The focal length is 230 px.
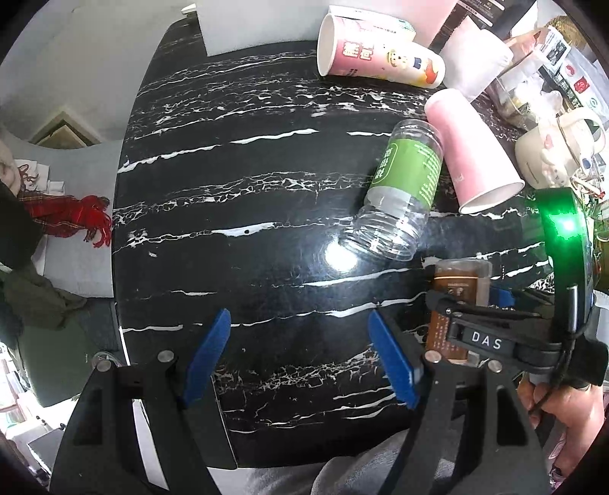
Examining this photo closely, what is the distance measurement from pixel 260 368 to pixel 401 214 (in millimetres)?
183

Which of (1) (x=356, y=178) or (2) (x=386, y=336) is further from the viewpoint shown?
(1) (x=356, y=178)

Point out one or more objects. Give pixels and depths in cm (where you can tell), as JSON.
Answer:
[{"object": "printed paper cup", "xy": [377, 57], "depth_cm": 19.3}, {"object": "cream teapot", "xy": [552, 152]}]

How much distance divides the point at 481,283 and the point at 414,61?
26.2 centimetres

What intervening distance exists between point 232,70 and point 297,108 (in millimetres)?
119

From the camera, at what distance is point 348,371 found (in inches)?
7.86

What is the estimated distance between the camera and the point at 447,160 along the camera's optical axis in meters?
0.211

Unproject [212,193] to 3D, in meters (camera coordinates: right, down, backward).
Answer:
(-0.087, -0.050, -0.218)

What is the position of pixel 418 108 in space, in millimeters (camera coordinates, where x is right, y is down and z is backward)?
(159, -184, -249)

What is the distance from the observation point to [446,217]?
0.228m

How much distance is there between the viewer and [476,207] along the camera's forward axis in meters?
0.226

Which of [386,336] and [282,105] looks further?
[282,105]

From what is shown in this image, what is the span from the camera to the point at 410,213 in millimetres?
166

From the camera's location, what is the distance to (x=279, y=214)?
0.218m

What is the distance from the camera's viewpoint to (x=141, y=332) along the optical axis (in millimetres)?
194

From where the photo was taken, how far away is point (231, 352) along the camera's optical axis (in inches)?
7.77

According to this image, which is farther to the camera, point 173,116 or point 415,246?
point 173,116

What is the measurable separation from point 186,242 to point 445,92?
33.3 cm
